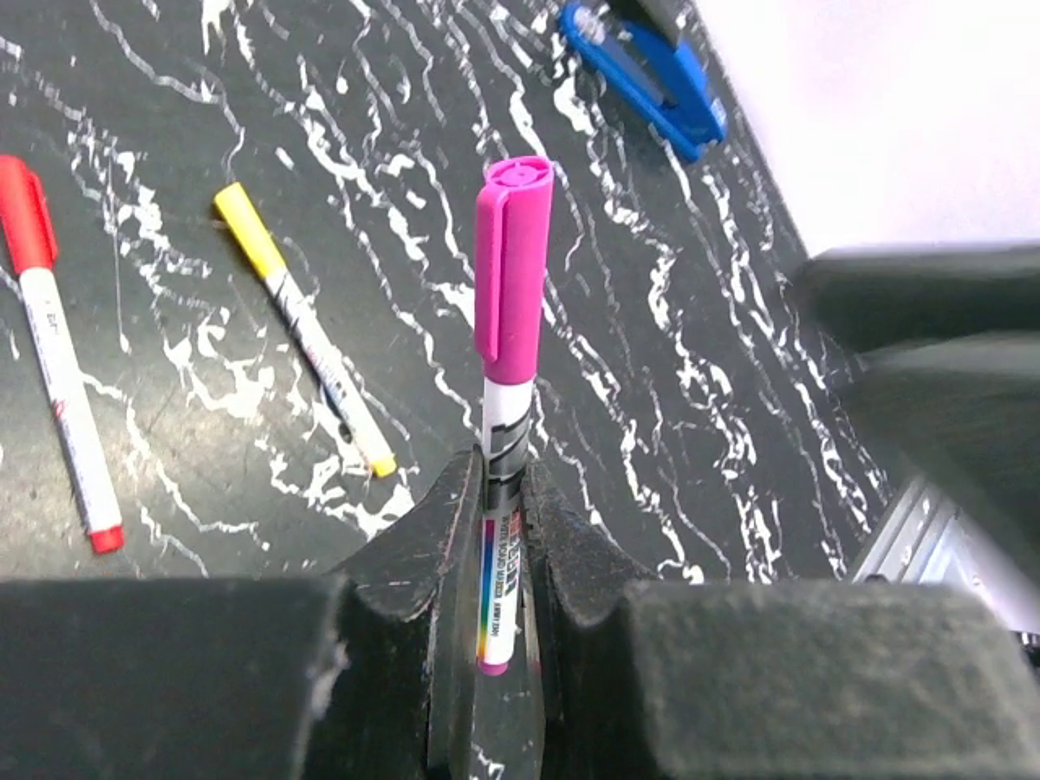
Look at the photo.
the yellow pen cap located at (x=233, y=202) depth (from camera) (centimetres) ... 26
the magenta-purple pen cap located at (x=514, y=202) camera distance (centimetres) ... 11
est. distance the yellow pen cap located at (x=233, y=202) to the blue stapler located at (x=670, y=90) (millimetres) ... 338
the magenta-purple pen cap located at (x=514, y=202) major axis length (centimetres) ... 4
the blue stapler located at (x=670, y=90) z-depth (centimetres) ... 46
